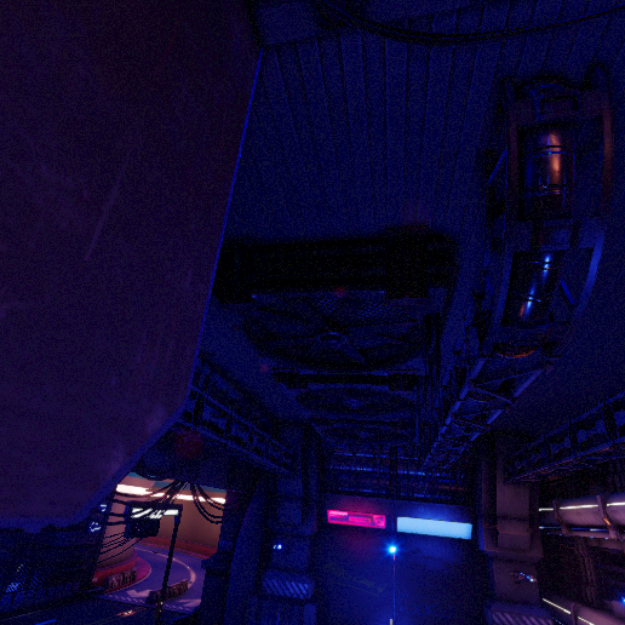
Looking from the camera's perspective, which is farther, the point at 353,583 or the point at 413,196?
the point at 353,583

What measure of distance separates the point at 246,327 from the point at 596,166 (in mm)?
7740

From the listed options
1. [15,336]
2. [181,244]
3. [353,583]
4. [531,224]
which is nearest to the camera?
[15,336]

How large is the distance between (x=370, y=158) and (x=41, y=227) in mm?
5536

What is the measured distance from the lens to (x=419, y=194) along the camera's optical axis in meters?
6.92

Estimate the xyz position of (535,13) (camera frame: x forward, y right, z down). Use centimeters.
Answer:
(454, 242, -323)

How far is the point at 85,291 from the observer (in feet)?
5.96

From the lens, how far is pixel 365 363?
37.4 feet

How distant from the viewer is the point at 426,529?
81.4 ft

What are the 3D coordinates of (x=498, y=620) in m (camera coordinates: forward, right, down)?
(19.84, 9.74, 16.25)

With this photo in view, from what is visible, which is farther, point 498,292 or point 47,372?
point 498,292

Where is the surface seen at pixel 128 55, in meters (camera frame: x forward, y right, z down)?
(2.23, -1.04, -1.44)

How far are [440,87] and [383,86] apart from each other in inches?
28.8

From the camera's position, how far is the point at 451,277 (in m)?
7.42

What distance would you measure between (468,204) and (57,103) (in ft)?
21.8

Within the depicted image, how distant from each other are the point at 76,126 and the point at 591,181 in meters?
7.28

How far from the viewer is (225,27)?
3605 millimetres

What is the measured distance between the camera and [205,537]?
60.2m

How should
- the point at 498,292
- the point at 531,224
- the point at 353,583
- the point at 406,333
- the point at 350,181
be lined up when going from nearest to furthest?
1. the point at 531,224
2. the point at 498,292
3. the point at 350,181
4. the point at 406,333
5. the point at 353,583

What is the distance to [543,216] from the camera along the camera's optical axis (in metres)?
4.90

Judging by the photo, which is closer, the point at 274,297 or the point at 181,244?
the point at 181,244

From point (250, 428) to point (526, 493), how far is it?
16.2m

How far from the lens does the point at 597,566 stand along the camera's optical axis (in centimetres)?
1858
